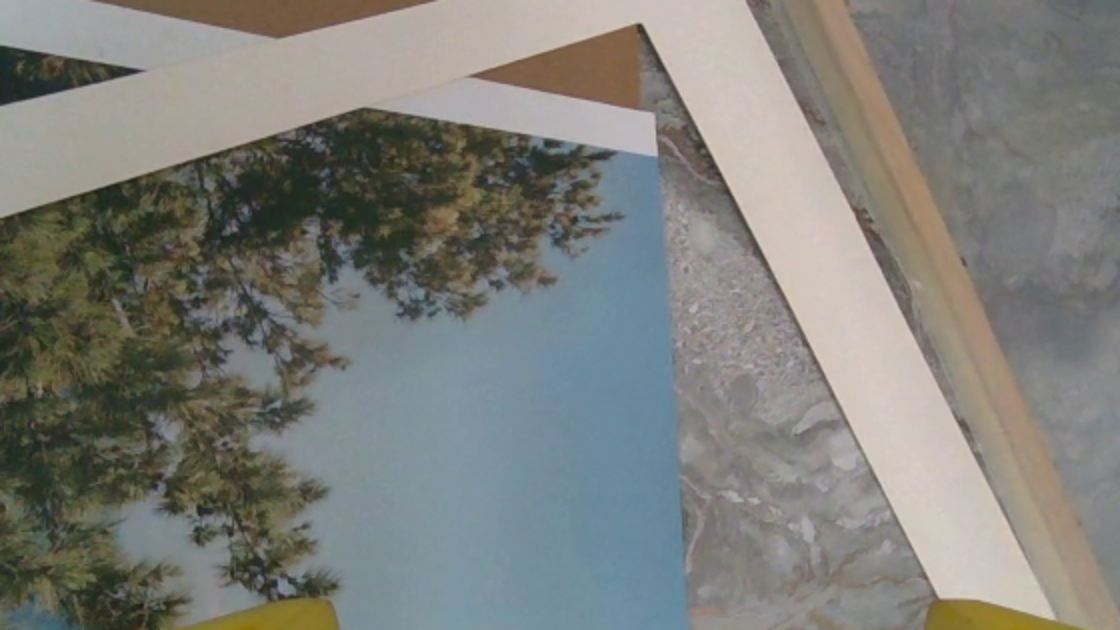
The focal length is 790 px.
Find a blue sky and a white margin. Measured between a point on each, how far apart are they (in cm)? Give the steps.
Blue sky: pixel (497, 527), depth ≈ 21.6 cm
White margin: pixel (61, 147), depth ≈ 18.6 cm
Offset across the image ≈ 13.9 cm
Depth offset = 21.6 − 18.6 = 3.0 cm
Straight-line distance = √(offset across the image² + depth offset²) = √(13.9² + 3.0²) = 14.2 cm
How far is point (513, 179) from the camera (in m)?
0.24
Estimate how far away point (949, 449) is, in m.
0.30
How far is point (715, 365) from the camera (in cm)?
26.1
